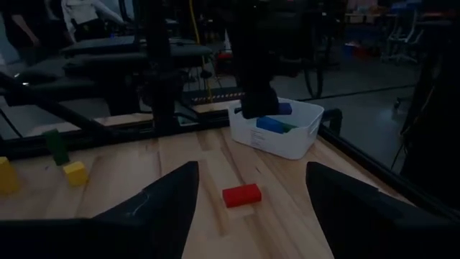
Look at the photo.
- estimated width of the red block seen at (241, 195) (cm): 2.9
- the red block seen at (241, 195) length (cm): 6.3
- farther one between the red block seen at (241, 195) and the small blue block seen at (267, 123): small blue block
